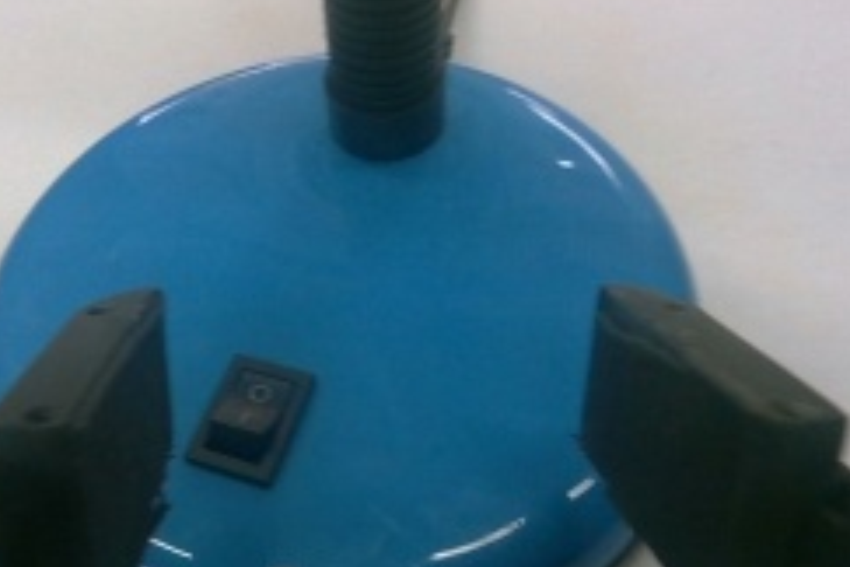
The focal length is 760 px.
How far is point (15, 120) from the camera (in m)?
0.21
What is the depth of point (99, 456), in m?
0.08
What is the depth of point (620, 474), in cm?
9.3
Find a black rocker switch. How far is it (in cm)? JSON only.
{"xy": [246, 432], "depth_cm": 12.0}
